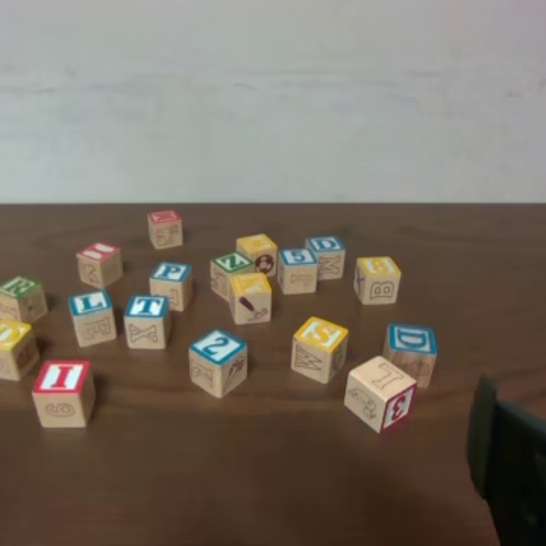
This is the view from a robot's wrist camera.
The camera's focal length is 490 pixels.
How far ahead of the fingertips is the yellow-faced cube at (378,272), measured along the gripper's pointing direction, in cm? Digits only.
31.0
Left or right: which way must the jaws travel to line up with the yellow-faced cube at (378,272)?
right
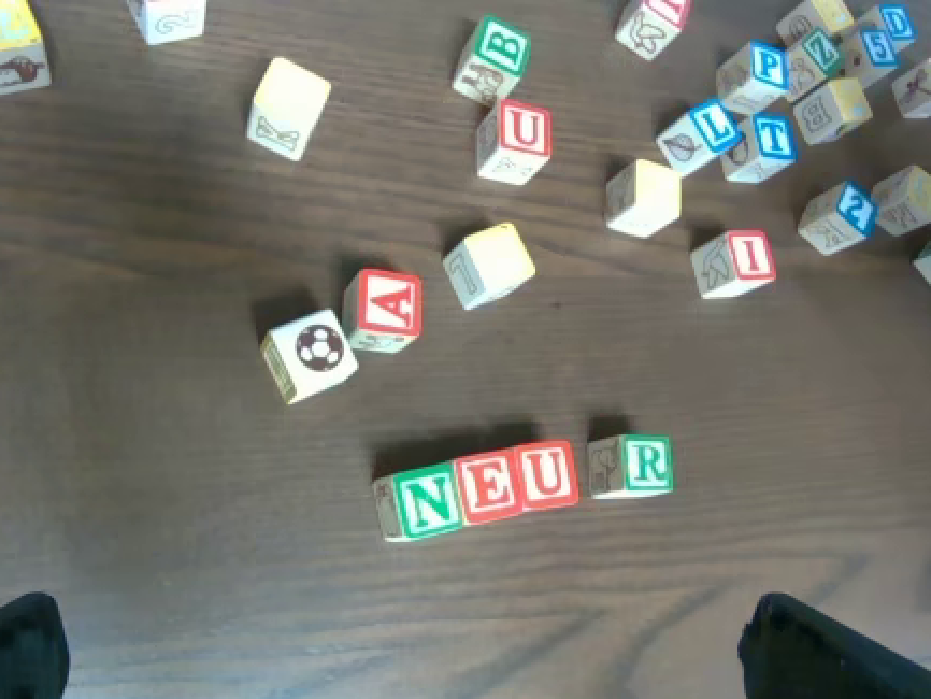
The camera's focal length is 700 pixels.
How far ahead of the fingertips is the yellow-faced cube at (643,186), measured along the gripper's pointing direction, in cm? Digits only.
32.4
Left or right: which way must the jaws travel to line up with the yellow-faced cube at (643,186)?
right
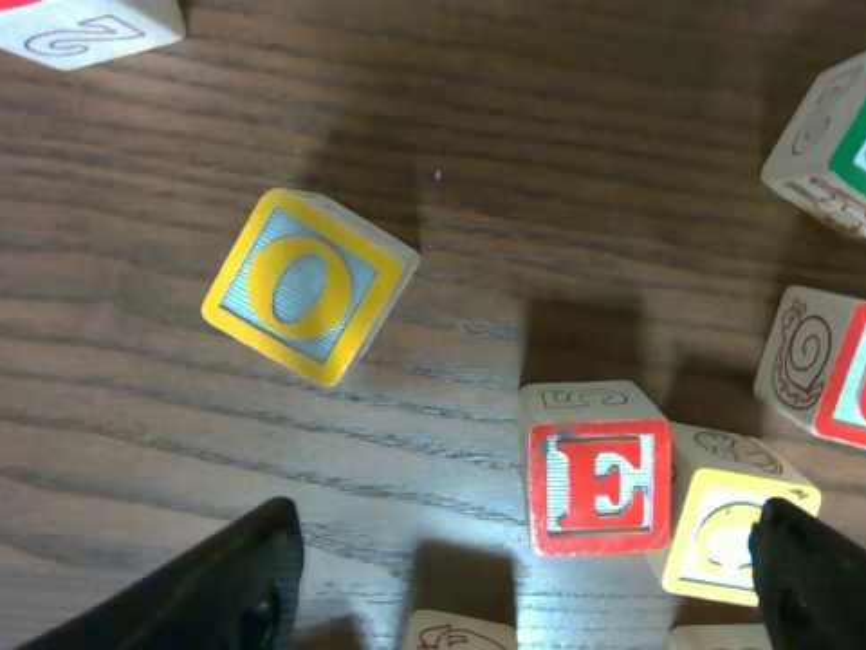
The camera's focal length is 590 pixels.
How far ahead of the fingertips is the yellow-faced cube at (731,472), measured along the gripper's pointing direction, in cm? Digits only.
2.6
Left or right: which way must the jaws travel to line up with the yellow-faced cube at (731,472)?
right
